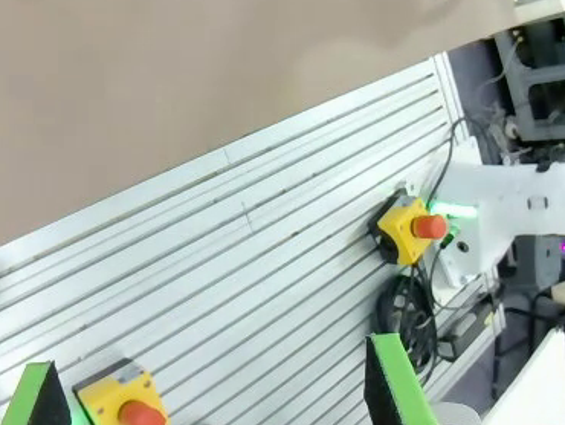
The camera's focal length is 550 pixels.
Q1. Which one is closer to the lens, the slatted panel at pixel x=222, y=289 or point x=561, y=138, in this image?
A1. the slatted panel at pixel x=222, y=289

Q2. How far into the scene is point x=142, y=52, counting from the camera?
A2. Roughly 0.454 m from the viewpoint.

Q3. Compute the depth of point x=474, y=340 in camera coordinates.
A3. It's about 0.990 m away.

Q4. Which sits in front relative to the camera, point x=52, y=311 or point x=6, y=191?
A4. Point x=6, y=191, by the look of it.

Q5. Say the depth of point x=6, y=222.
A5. Approximately 0.383 m.

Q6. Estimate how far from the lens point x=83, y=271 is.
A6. It's roughly 0.562 m from the lens.

